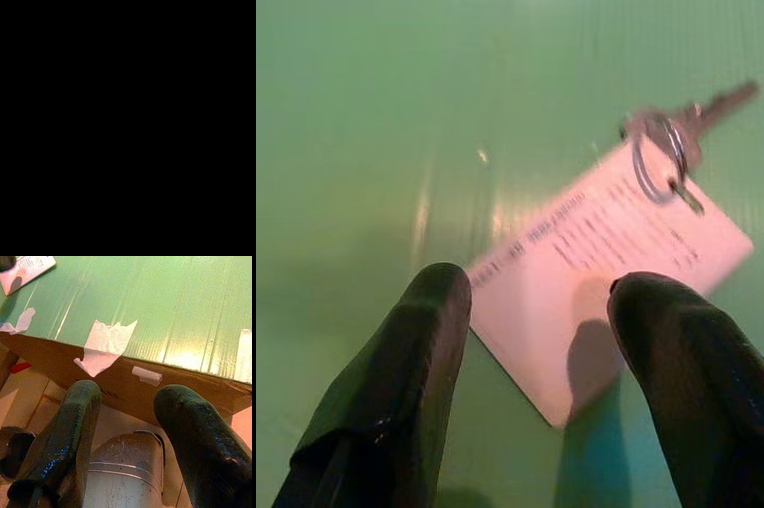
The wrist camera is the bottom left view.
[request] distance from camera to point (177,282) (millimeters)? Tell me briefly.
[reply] The range from the camera to point (177,282) is 233 millimeters.
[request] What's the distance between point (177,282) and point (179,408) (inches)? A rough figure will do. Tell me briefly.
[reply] The 3D distance between point (177,282) and point (179,408) comes to 8 inches.
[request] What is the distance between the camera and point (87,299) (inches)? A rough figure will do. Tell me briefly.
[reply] Point (87,299) lies at roughly 10 inches from the camera.
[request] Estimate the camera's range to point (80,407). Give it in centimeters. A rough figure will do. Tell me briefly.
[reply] The camera sees point (80,407) at a depth of 7 centimeters.
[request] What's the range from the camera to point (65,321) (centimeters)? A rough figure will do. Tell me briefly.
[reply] The range from the camera to point (65,321) is 24 centimeters.
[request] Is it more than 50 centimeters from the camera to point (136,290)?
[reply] nope
